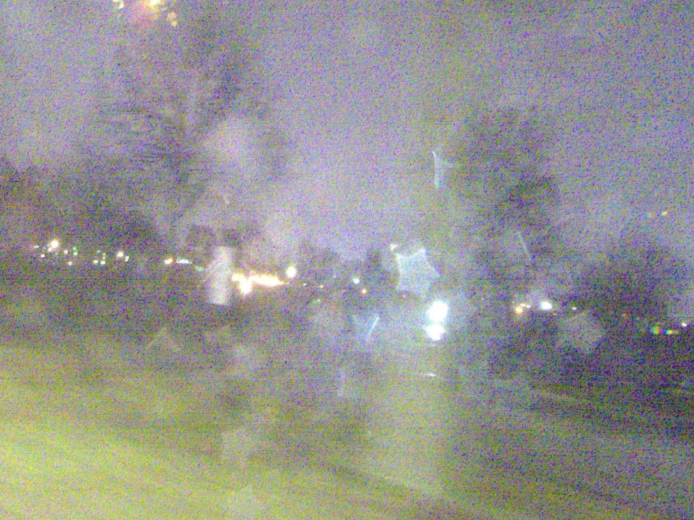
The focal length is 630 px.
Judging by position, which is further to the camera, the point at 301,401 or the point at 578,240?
the point at 578,240

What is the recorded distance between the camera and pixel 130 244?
1901 inches

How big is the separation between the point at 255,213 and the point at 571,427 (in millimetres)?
12551

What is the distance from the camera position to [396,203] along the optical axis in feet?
13.7

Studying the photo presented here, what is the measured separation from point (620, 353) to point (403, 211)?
20.8m

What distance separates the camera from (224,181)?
1699cm

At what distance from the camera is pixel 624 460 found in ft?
22.6

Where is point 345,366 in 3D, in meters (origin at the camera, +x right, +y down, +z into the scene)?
(-0.05, 1.84, 11.31)

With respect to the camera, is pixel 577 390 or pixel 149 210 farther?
pixel 149 210

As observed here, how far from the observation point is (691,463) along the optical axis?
7.20 meters

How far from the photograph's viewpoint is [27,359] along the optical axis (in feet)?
27.1

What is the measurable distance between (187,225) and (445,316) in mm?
14329

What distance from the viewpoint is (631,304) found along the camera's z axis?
43.5m

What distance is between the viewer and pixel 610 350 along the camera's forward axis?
24017mm

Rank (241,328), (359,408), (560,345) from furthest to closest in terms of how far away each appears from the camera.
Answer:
(560,345) > (241,328) > (359,408)

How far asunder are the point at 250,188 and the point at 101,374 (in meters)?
8.84

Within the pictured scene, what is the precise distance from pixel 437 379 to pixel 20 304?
47.6 ft

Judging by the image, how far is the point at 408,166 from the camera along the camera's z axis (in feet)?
13.2

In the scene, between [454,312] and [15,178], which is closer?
[454,312]

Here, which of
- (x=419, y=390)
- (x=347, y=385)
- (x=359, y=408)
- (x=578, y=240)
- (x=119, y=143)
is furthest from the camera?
(x=578, y=240)

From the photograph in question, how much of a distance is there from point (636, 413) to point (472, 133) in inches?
270

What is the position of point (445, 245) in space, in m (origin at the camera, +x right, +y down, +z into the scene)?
(0.59, -0.08, 4.05)

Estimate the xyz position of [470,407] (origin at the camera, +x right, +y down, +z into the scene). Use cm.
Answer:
(164, 193, 884)
